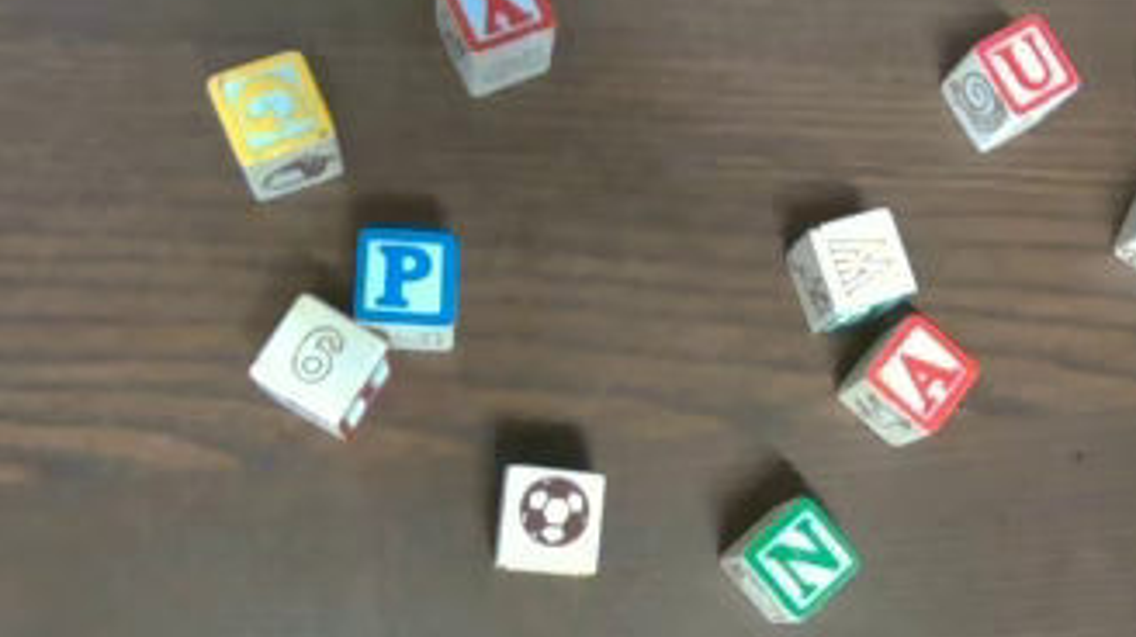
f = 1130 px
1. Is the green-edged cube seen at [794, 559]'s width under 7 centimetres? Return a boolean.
True
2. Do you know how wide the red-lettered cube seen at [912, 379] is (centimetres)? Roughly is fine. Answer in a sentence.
Measured across, the red-lettered cube seen at [912, 379] comes to 3 centimetres.
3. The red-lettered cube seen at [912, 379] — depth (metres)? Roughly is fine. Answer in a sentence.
The red-lettered cube seen at [912, 379] is at a depth of 0.37 metres.
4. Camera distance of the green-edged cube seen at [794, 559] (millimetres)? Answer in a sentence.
Along the camera's viewing axis, the green-edged cube seen at [794, 559] is 353 millimetres out.
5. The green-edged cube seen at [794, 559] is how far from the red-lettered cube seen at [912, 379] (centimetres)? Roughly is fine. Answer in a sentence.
The straight-line distance between the red-lettered cube seen at [912, 379] and the green-edged cube seen at [794, 559] is 7 centimetres.
